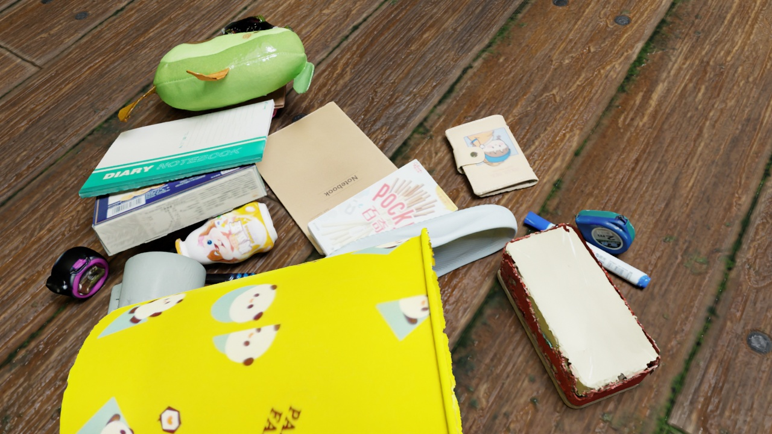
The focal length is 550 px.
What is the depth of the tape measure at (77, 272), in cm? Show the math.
Edges: (90, 248), (69, 296)
Real span ≈ 5.9 cm
Span in pixels = sqrt((90 - 69)^2 + (296 - 248)^2) = 52 px
Depth = focal length * real span / span in pixels = 550 * 5.9 / 52 = 62.4 cm
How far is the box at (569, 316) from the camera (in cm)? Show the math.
Edges: (533, 233), (619, 393)
Real span ≈ 17.9 cm
Span in pixels = sqrt((619 - 533)^2 + (393 - 233)^2) = 182 px
Depth = focal length * real span / span in pixels = 550 * 17.9 / 182 = 54.1 cm
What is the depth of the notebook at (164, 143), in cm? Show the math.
Edges: (79, 195), (273, 102)
Real span ≈ 25.7 cm
Span in pixels = sqrt((273 - 79)^2 + (195 - 102)^2) = 215 px
Depth = focal length * real span / span in pixels = 550 * 25.7 / 215 = 65.7 cm
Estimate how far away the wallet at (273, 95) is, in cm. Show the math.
Edges: (222, 108), (286, 85)
Real span ≈ 9.5 cm
Span in pixels = sqrt((286 - 222)^2 + (108 - 85)^2) = 68 px
Depth = focal length * real span / span in pixels = 550 * 9.5 / 68 = 76.8 cm
